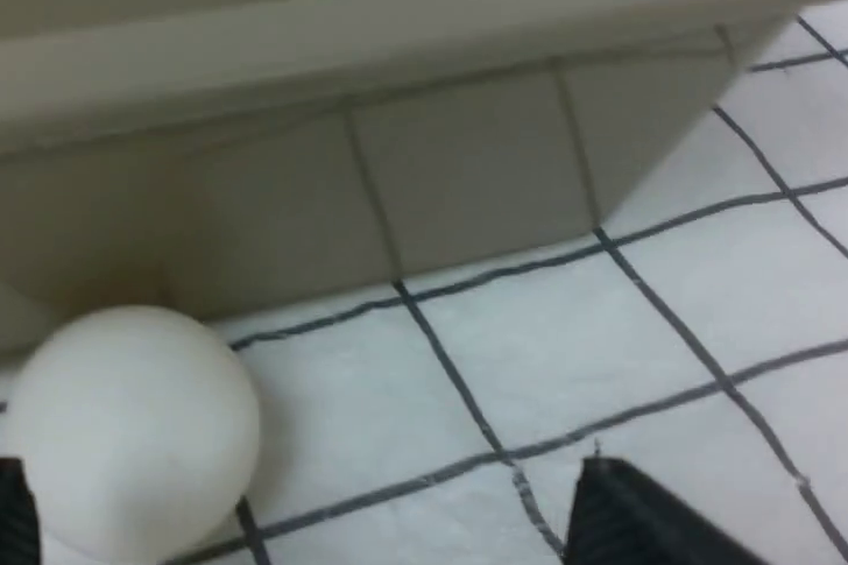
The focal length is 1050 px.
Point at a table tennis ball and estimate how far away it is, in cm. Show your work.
Position in the image: (134, 422)
Edges: (88, 316), (187, 548)
Apparent size = √((187 - 88)² + (548 - 316)²) = 252 px
True size ≈ 3.9 cm
Depth = focal length · true size / apparent size = 1050 · 3.9 / 252 = 16.2 cm
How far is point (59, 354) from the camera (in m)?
0.161
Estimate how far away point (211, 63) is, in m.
0.109
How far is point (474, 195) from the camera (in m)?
0.176
